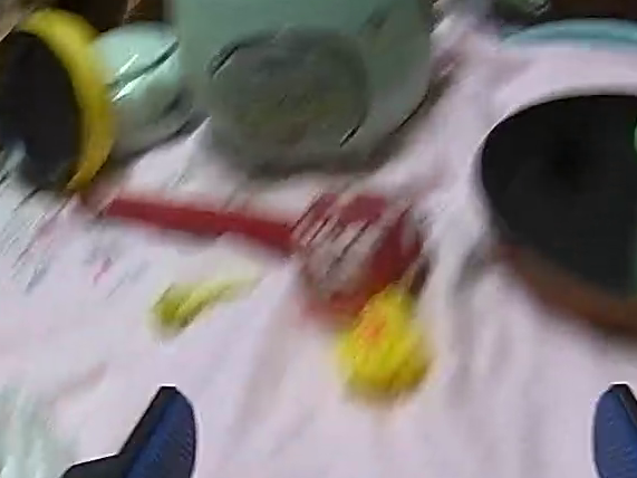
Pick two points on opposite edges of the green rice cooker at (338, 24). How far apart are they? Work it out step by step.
Physical size ≈ 20.2 cm
Edges: (172, 24), (430, 24)
Size in the image = 430 − 172 = 258 px
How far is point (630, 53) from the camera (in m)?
0.664
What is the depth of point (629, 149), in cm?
54.4
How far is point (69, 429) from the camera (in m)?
0.361
